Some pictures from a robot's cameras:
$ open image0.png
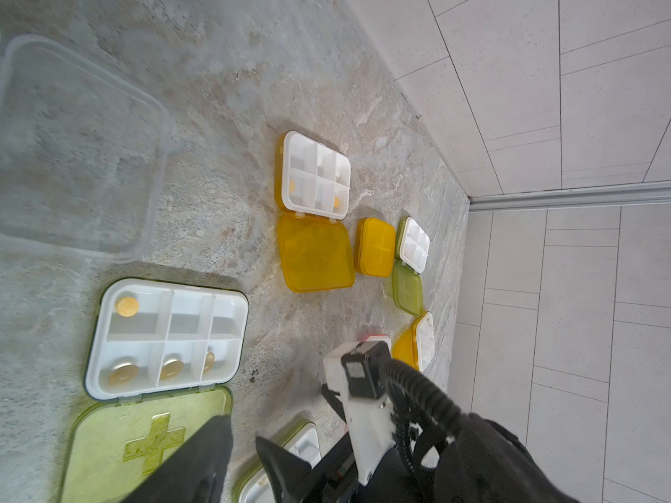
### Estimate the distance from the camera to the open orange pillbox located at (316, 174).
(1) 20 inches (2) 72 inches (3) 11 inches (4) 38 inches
3

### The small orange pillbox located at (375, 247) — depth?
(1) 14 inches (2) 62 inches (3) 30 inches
1

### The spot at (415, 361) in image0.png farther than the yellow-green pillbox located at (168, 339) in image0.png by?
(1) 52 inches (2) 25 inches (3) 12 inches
3

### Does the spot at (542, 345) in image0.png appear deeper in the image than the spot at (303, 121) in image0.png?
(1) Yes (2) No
1

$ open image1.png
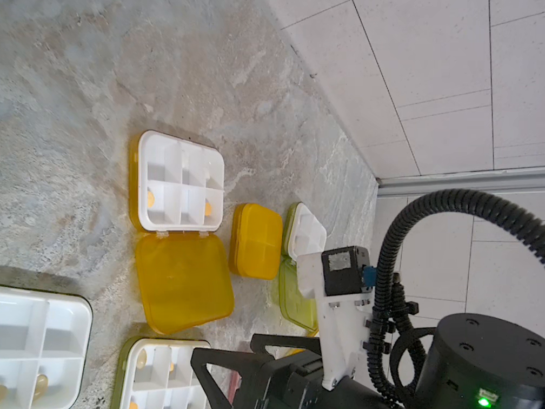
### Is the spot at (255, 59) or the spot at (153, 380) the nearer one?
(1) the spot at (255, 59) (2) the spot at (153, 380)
2

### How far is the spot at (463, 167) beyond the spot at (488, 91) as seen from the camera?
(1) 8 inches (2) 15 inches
1

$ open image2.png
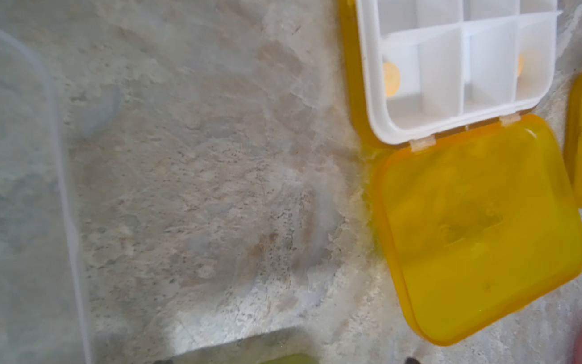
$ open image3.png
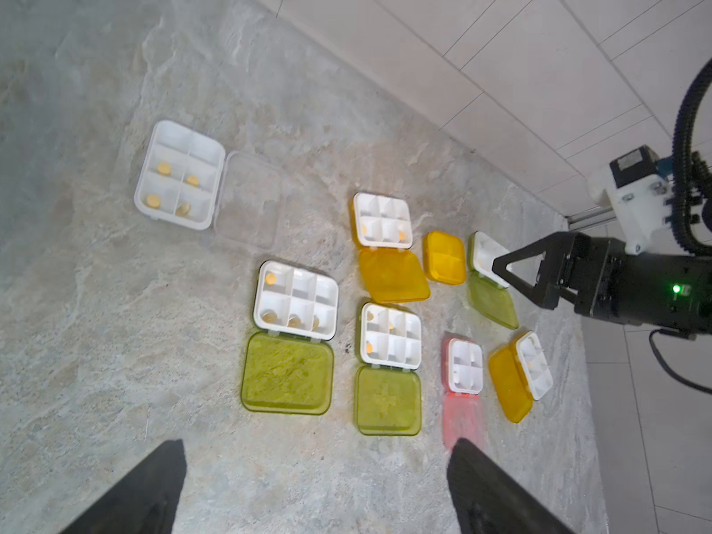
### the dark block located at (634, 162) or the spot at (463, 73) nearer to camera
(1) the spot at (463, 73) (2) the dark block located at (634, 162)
2

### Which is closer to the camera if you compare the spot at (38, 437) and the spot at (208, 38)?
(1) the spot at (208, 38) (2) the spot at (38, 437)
2

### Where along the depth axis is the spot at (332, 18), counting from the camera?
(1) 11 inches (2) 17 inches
2

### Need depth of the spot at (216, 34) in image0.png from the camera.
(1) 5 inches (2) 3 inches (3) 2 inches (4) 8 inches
4

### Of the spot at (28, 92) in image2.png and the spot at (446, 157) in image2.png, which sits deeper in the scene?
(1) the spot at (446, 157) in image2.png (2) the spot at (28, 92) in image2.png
1

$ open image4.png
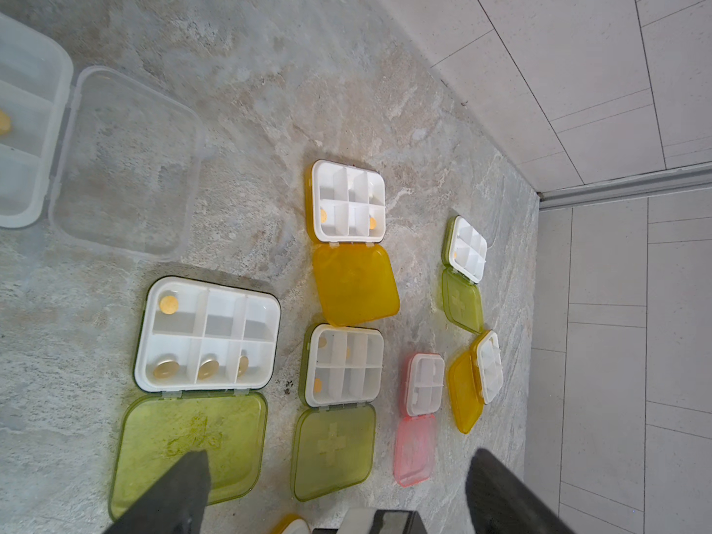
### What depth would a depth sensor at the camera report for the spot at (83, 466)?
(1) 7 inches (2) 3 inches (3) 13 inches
1

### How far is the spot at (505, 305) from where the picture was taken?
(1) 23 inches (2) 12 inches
1

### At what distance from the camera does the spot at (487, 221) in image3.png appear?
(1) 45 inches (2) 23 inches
2

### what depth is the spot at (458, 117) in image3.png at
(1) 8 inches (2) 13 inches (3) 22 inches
3

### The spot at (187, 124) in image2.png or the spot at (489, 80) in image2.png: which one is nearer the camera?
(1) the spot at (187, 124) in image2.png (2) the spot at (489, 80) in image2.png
1

